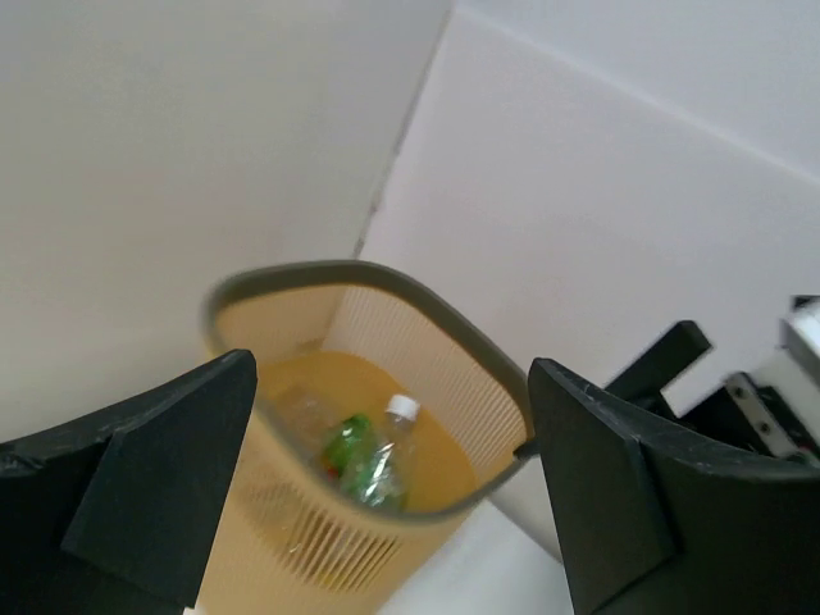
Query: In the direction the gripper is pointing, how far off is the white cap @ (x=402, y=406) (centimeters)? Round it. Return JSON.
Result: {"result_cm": 17}
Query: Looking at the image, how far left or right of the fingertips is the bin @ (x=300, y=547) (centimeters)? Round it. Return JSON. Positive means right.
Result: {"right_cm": -6}
